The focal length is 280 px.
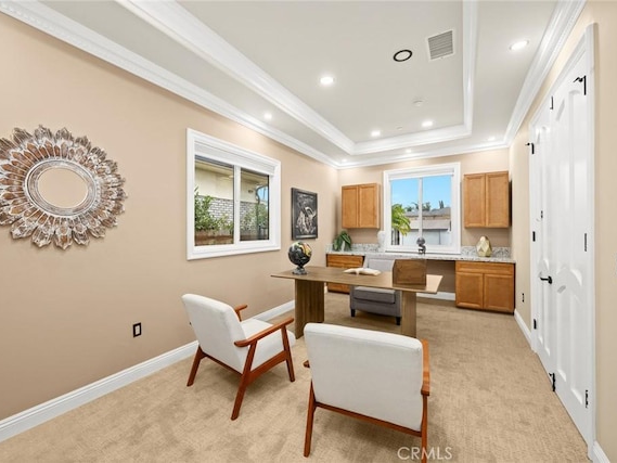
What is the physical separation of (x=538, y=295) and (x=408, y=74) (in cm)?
265

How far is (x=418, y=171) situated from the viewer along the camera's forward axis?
5568 millimetres

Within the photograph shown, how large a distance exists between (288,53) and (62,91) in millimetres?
1862

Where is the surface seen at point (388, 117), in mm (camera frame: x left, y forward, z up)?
(-1178, 4213, 1689)

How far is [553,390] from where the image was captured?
7.51ft

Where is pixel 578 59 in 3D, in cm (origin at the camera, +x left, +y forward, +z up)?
(-171, 185, 109)

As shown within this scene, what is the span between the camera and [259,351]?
2.12 m

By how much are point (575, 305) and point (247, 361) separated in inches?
88.1

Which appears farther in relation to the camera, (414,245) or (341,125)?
(414,245)

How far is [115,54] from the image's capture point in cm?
224

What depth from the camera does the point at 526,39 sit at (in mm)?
2267

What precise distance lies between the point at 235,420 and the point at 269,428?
0.25 metres

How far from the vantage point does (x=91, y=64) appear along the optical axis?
214cm

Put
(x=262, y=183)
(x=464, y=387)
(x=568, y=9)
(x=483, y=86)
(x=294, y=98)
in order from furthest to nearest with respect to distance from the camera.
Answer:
(x=262, y=183) → (x=294, y=98) → (x=483, y=86) → (x=464, y=387) → (x=568, y=9)

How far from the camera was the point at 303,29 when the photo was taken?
2.35 metres

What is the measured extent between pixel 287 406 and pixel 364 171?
4929 mm

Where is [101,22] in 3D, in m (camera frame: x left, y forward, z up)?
(1.52, 1.99, 1.53)

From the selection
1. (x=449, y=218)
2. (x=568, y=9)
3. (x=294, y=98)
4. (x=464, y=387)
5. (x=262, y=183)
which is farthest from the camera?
(x=449, y=218)

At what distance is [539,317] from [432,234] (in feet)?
9.11

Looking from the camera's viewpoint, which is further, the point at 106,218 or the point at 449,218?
the point at 449,218

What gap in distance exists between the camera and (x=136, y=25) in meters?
2.03

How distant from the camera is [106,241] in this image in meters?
2.22

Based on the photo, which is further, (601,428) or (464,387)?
(464,387)
